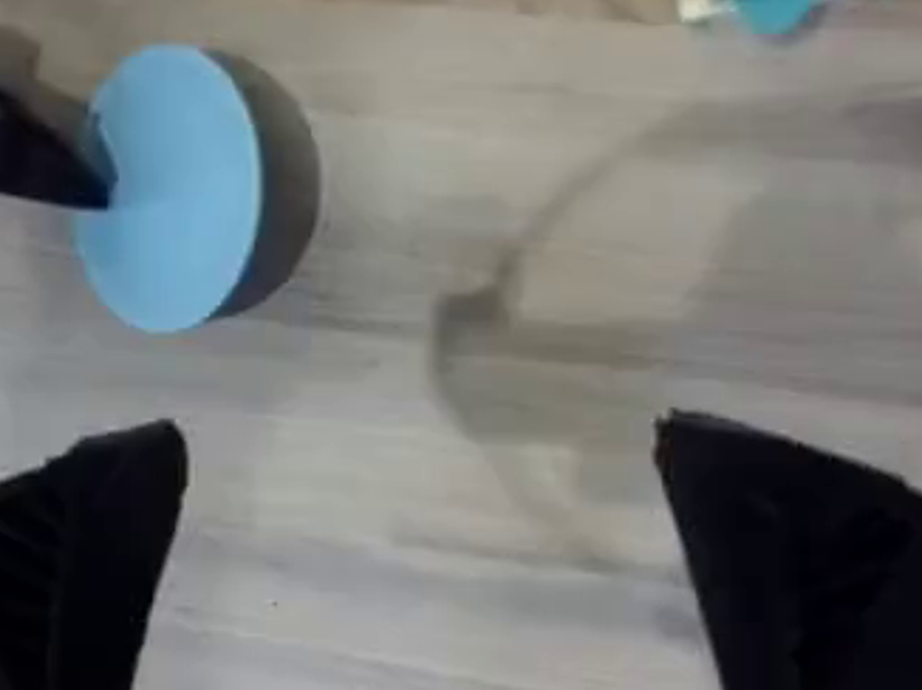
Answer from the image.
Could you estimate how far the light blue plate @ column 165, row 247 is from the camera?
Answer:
0.414 meters
